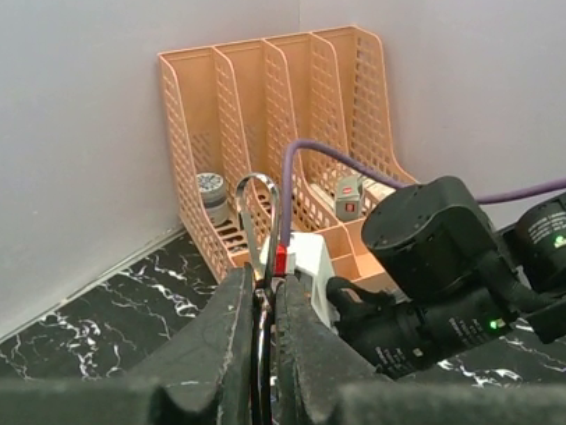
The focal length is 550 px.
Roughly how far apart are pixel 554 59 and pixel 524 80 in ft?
0.15

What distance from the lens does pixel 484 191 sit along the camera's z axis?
84.7 centimetres

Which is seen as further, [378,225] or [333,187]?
[333,187]

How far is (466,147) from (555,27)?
21.2 cm

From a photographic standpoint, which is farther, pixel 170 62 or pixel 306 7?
pixel 306 7

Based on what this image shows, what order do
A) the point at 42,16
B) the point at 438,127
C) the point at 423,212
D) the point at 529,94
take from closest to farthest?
the point at 423,212
the point at 42,16
the point at 529,94
the point at 438,127

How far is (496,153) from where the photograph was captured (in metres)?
0.81

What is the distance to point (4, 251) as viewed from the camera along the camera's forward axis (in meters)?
0.68

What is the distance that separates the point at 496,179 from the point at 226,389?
83.1 cm

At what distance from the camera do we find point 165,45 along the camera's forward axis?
2.547 ft

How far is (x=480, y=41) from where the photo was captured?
29.64 inches

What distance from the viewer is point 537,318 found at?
1.091 ft

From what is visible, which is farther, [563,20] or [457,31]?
[457,31]

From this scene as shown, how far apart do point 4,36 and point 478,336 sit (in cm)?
58.1

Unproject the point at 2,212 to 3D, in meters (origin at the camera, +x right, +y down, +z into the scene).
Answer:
(-0.348, 0.000, 0.666)

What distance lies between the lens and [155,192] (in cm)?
85.4

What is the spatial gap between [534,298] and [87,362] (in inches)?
20.53

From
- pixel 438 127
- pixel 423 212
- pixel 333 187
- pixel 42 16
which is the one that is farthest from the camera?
pixel 333 187

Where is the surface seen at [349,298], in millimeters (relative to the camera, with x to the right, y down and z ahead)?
(49, 65, 410)

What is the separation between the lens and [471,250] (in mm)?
333

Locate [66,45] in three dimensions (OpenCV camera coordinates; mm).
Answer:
(-268, -207, 667)

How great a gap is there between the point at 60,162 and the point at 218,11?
0.33 meters

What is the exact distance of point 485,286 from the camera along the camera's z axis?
0.34 metres
